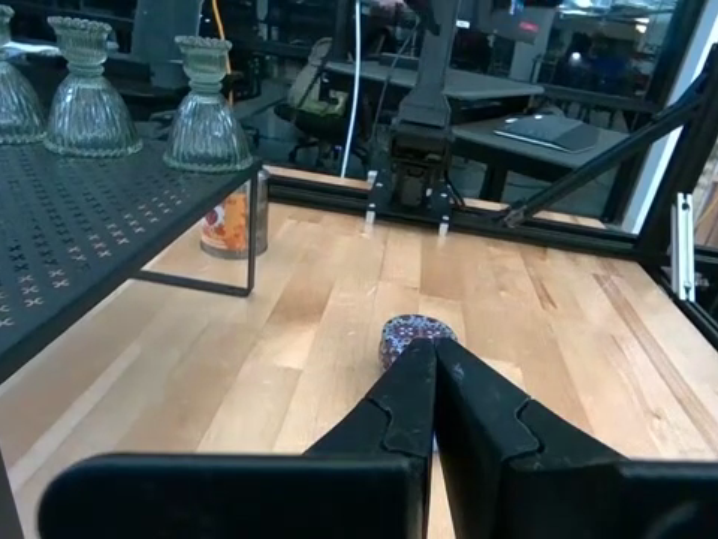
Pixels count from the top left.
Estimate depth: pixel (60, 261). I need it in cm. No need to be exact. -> Around 23 centimeters
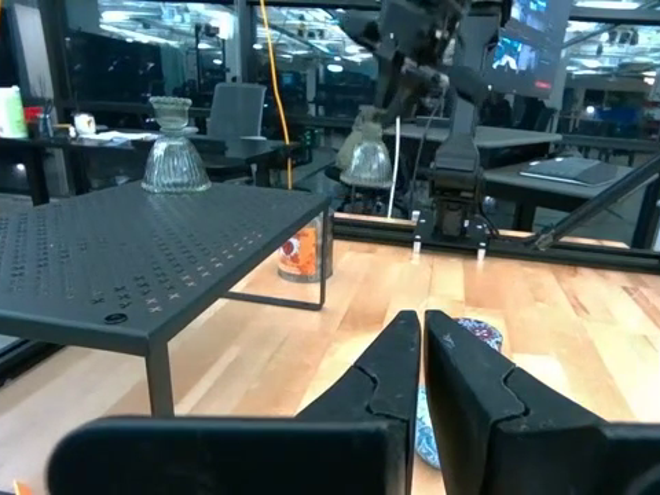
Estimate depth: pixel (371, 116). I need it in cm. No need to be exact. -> Around 54 centimeters
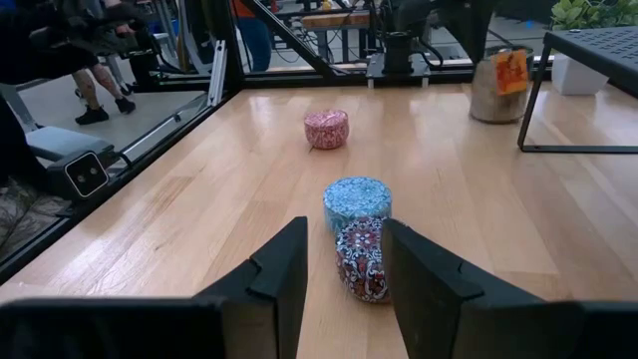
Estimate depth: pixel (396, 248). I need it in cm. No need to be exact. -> Around 9 centimeters
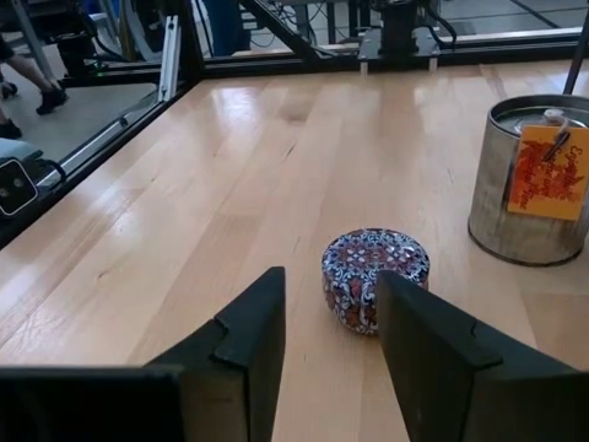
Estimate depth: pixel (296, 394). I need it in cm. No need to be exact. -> Around 21 centimeters
